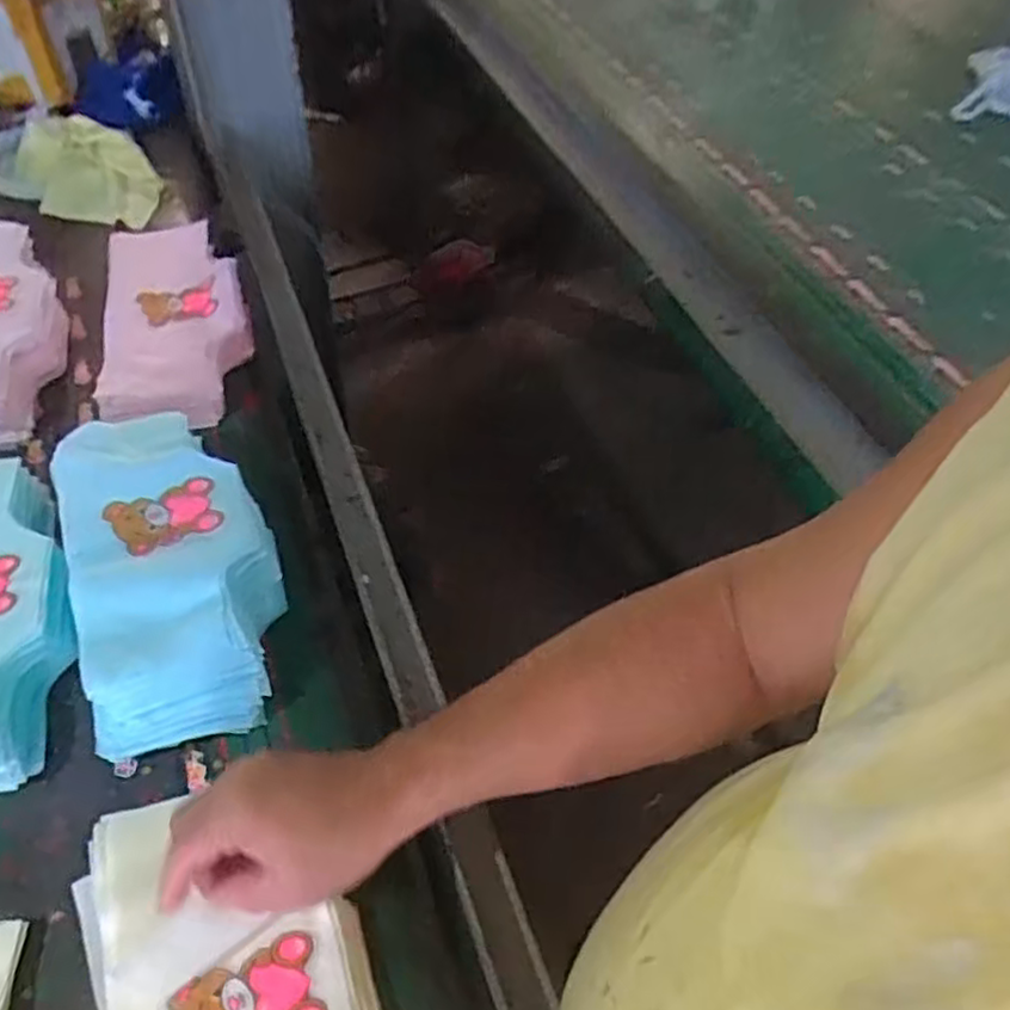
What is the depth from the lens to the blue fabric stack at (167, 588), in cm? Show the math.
Edges: (152, 414), (198, 739)
Physical size across the line of sight ≈ 26.2 cm
Apparent size = √((198 − 152)² + (739 − 414)²) = 328 px
Focal length ≈ 800 px
Depth = focal length × physical size / apparent size = 800 × 26.2 / 328 = 63.9 cm
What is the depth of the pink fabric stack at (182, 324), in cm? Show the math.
Edges: (193, 221), (193, 429)
Physical size across the line of sight ≈ 21.9 cm
Apparent size = 429 − 221 = 208 px
Depth = focal length × physical size / apparent size = 800 × 21.9 / 208 = 84.2 cm
